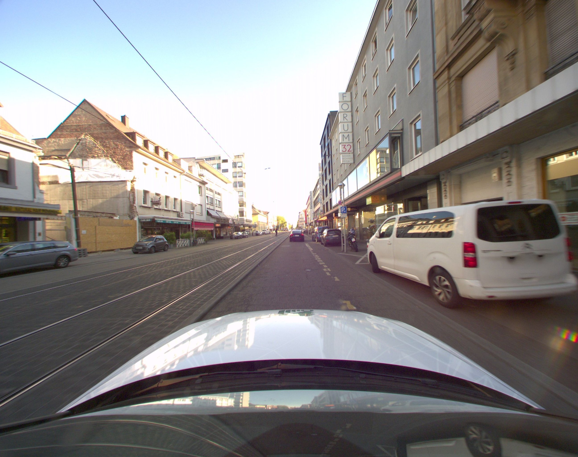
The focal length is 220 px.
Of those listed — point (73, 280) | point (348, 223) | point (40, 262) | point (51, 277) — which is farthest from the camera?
point (348, 223)

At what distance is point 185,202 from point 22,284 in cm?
2674

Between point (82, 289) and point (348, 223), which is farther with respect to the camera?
point (348, 223)

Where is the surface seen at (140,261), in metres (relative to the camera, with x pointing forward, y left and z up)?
(12.82, 9.07, -2.02)

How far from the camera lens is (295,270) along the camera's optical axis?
8.31 metres

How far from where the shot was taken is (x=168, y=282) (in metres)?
6.41

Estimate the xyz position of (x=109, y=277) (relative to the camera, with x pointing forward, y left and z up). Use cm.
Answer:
(765, 649, -175)

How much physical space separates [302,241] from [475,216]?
24031 millimetres

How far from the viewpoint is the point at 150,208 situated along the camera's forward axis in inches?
971

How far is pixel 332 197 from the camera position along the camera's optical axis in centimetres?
3291

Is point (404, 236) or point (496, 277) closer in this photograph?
point (496, 277)

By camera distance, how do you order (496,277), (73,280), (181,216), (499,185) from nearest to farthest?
1. (496,277)
2. (499,185)
3. (73,280)
4. (181,216)

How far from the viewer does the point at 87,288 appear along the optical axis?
6090 millimetres

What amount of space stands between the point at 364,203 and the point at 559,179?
1314 centimetres

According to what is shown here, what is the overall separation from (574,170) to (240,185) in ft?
251

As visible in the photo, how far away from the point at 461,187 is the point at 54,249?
19.5 meters

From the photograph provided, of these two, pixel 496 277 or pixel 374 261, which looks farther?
pixel 374 261

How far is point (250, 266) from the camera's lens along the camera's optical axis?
8599mm

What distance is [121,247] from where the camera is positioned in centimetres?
2038

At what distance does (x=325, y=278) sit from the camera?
21.9ft

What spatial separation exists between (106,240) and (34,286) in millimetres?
14190

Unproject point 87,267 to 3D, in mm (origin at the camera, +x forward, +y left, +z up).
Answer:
(11464, 10895, -2100)

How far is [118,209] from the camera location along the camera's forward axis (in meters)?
22.0
